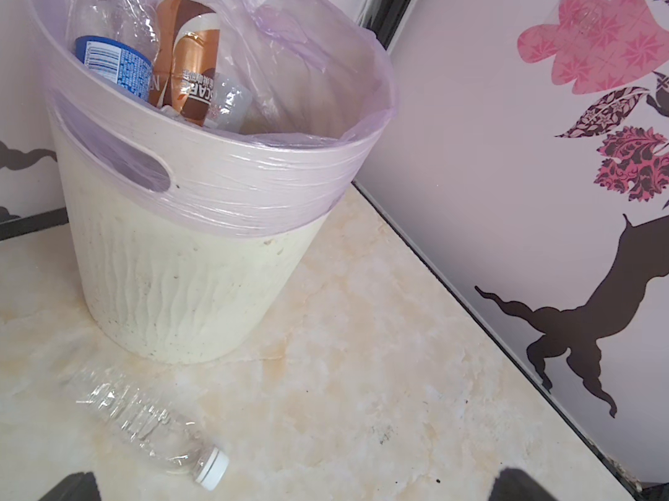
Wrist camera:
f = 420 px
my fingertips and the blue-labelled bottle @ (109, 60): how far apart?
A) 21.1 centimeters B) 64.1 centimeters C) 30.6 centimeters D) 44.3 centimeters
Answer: C
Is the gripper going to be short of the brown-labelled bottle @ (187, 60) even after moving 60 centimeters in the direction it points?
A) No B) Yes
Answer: A
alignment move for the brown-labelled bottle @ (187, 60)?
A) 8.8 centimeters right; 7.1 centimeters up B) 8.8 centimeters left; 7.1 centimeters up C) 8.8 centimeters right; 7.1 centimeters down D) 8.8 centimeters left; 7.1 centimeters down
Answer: B
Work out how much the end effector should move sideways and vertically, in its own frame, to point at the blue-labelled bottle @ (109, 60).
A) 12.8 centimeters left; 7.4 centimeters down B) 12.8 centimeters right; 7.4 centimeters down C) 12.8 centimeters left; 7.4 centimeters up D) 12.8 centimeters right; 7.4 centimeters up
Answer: C
